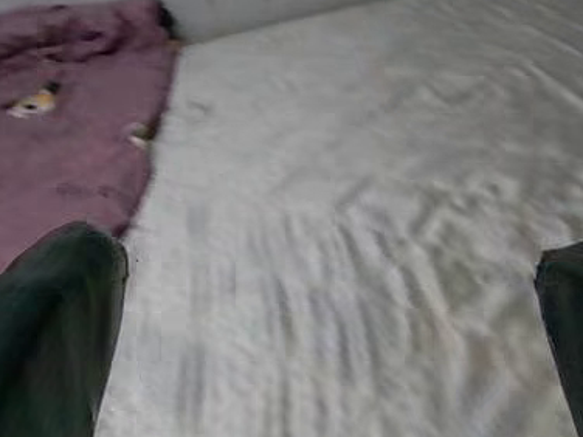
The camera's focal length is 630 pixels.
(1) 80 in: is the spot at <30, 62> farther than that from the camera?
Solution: no
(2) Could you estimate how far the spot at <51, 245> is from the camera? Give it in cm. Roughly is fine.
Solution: Depth: 9 cm.
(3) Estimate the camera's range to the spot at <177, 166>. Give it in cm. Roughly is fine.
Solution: It's about 87 cm away.
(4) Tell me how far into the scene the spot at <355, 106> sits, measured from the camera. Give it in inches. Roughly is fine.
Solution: About 36 in.
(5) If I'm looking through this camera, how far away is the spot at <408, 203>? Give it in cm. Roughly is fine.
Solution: About 68 cm.
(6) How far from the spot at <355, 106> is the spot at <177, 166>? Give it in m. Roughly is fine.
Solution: 0.27 m
